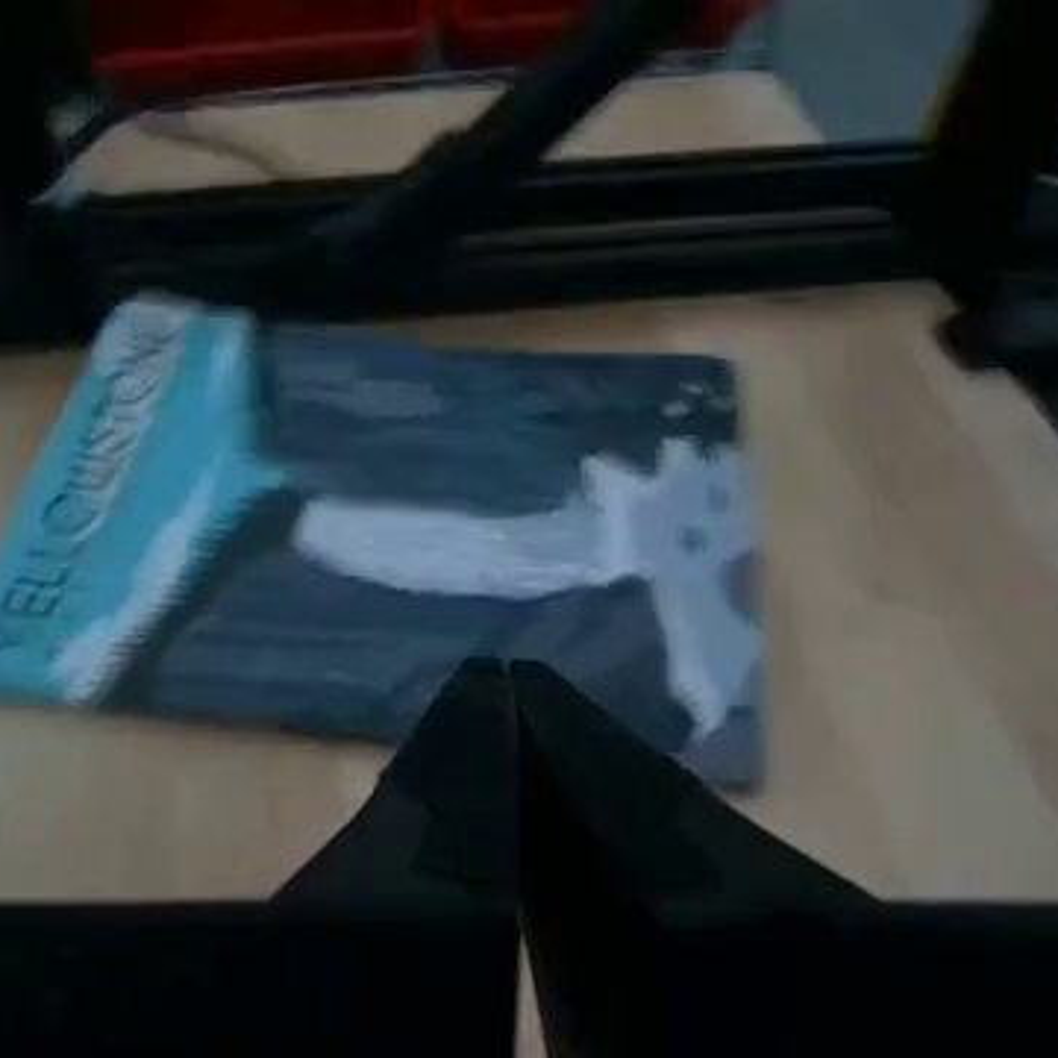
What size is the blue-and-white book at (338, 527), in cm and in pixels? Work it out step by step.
True size: about 21.6 cm
Edges: (24, 492), (755, 574)
Apparent size = sqrt((755 - 24)^2 + (574 - 492)^2) = 736 px
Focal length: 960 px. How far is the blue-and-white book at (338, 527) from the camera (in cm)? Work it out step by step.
Depth = focal length * true size / apparent size = 960 * 21.6 / 736 = 28.2 cm
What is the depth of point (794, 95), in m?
0.430
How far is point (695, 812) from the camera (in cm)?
6.9
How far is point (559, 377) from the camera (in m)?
0.313
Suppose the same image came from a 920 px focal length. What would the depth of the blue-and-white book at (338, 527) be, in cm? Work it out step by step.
Depth = focal length * true size / apparent size = 920 * 21.6 / 736 = 27.0 cm
